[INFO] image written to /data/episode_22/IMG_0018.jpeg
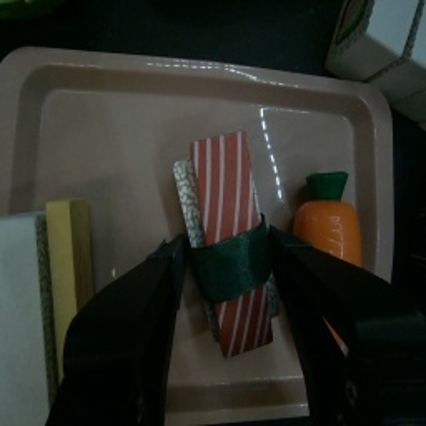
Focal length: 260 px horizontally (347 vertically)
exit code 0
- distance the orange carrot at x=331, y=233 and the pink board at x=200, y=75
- 8.6 centimeters
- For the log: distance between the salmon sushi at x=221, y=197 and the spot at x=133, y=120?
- 5.8 centimeters
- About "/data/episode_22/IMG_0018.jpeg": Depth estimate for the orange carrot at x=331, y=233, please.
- 12.0 centimeters
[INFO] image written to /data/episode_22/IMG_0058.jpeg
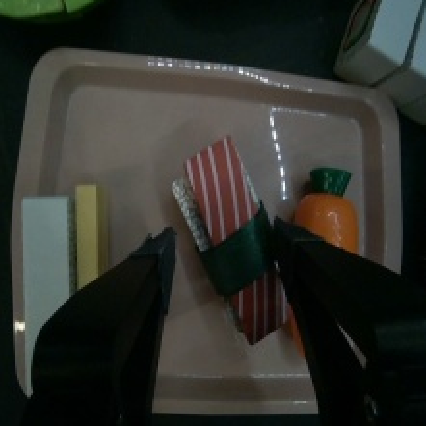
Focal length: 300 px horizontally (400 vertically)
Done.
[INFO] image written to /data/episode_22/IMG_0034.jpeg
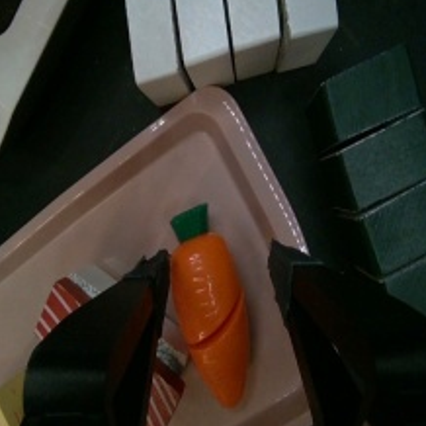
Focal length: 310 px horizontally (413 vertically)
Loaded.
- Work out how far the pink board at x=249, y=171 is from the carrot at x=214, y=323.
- 5.6 centimeters
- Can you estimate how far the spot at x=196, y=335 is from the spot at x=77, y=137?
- 10.8 centimeters
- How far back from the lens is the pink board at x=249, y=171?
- 14.7 centimeters
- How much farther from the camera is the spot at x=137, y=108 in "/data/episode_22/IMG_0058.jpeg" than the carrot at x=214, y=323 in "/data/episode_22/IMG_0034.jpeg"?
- 3.7 centimeters
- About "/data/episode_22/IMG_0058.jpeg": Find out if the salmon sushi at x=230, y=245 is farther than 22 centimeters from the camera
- no
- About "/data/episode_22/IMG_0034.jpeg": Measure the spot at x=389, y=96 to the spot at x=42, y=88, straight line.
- 17.2 centimeters
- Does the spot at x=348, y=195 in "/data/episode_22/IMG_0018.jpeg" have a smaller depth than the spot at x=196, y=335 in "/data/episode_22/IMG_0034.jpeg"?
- no
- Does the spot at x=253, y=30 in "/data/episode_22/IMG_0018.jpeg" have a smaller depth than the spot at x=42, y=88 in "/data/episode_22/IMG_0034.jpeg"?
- yes
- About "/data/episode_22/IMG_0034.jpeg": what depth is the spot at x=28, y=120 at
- 17.3 centimeters
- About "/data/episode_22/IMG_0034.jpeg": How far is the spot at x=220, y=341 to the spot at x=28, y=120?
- 14.3 centimeters
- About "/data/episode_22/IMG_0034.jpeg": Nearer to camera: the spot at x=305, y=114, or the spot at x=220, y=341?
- the spot at x=220, y=341
